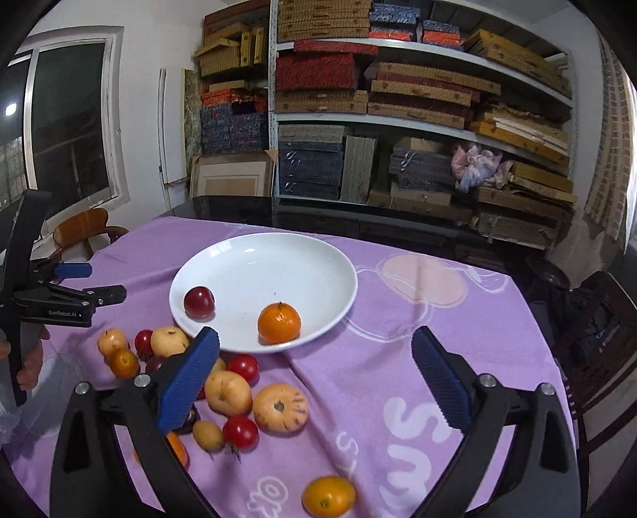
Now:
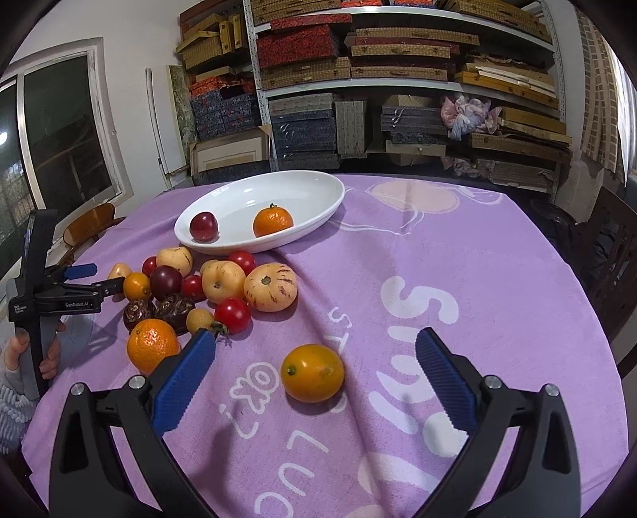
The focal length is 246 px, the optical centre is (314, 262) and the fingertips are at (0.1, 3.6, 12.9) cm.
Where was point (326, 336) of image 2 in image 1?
[334, 463]
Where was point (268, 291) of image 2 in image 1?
[282, 420]
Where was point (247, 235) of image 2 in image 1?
[250, 324]
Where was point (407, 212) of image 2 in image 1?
[417, 304]
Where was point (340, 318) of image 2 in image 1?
[348, 444]
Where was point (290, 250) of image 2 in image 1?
[296, 353]
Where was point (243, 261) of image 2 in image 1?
[247, 367]
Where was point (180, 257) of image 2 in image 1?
[177, 345]
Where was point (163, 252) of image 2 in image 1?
[159, 336]
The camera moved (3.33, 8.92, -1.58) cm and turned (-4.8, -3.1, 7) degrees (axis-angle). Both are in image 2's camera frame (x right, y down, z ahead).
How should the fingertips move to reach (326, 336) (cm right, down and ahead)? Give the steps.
Match in image 1: (334, 463)
Lens distortion: too large to triangulate
Depth ≈ 17.0 cm
Right of the camera ≈ 0.9 cm
Down from the camera ≈ 5.3 cm
From the fingertips = (right, down, depth) - fingertips = (0.9, 5.3, 17.0) - (0.1, 3.6, 12.9) = (0.8, 1.7, 4.1) cm
Between the fingers? no
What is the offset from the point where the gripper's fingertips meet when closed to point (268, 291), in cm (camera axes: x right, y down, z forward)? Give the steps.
Match in image 1: (282, 420)
Lens distortion: too large to triangulate
Depth ≈ 19.3 cm
Right of the camera = (x - centre x) × depth / focal length = (268 - 314) × 19.3 / 246 = -3.6 cm
Down from the camera = (y - centre y) × depth / focal length = (291 - 262) × 19.3 / 246 = 2.3 cm
From the fingertips = (right, down, depth) - fingertips = (-3.6, 2.3, 19.3) - (0.1, 3.6, 12.9) = (-3.7, -1.3, 6.4) cm
Between the fingers? no
